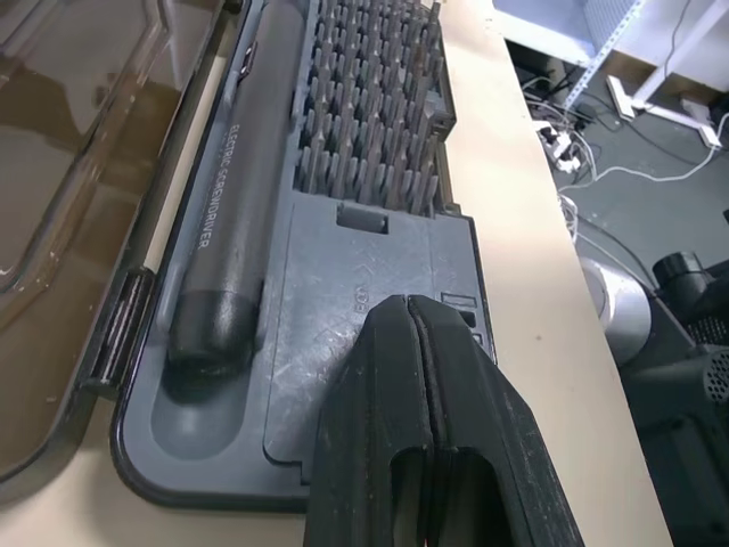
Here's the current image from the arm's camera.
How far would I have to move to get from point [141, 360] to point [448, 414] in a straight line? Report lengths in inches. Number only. 2.4
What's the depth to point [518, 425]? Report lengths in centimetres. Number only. 6.2
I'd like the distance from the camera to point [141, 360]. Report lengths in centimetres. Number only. 8.7
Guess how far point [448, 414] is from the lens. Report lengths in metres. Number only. 0.060
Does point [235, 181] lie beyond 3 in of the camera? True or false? True
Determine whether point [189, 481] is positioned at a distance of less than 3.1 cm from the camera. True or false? False
